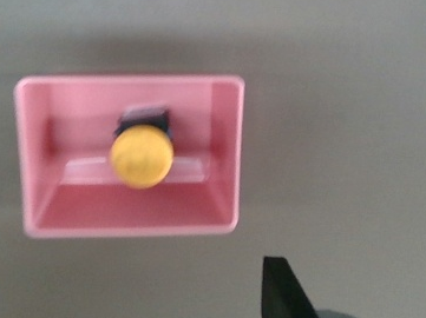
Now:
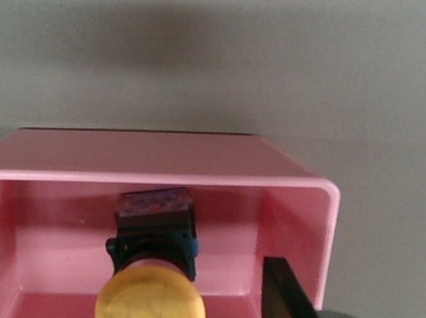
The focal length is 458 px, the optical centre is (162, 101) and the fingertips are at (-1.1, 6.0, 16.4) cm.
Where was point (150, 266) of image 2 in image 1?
[141, 127]
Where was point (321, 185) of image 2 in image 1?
[233, 79]
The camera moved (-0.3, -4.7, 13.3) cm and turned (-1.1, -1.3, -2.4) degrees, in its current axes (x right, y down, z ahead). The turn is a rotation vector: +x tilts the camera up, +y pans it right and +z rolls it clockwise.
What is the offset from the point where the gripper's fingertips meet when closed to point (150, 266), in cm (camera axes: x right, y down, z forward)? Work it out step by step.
In image 1: (141, 127)
Lens distortion: small
Corrected for the turn = (141, 127) rotated by (1.1, 1.3, 2.4) degrees = (151, 117)
Parallax in y = 117 - 266 = -149 px
Pixels from centre = 117 - 101 = 16 px
Depth = (focal length * move down - pixels from centre * move ahead) / parallax = (458 * (-4.7) - 16 * 13.3) / (-149) = (-2152.6 - 212.8) / (-149) = -2365.4 / (-149) = 15.9 cm
Right of the camera = (x - centre x) * depth / focal length = (150 - 162) * 15.9 / 458 = -0.4 cm
Down from the camera = (y - centre y) * depth / focal length = (266 - 101) * 15.9 / 458 = 5.7 cm
Offset = (right, down, depth) - fingertips = (-0.4, 5.7, 15.9) - (-1.1, 6.0, 16.4) = (0.7, -0.3, -0.5) cm
Between the fingers? yes
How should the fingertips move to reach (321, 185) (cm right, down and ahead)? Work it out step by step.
In image 1: (233, 79)
Lens distortion: small
Corrected for the turn = (233, 79) rotated by (1.1, 1.3, 2.4) degrees = (245, 73)
Parallax in y = 73 - 185 = -112 px
Pixels from centre = 73 - 101 = -28 px
Depth = (focal length * move down - pixels from centre * move ahead) / parallax = (458 * (-4.7) - (-28) * 13.3) / (-112) = (-2152.6 - (-372.4)) / (-112) = -1780.2 / (-112) = 15.9 cm
Right of the camera = (x - centre x) * depth / focal length = (321 - 162) * 15.9 / 458 = 5.5 cm
Down from the camera = (y - centre y) * depth / focal length = (185 - 101) * 15.9 / 458 = 2.9 cm
Offset = (right, down, depth) - fingertips = (5.5, 2.9, 15.9) - (-1.1, 6.0, 16.4) = (6.6, -3.1, -0.5) cm
Between the fingers? no
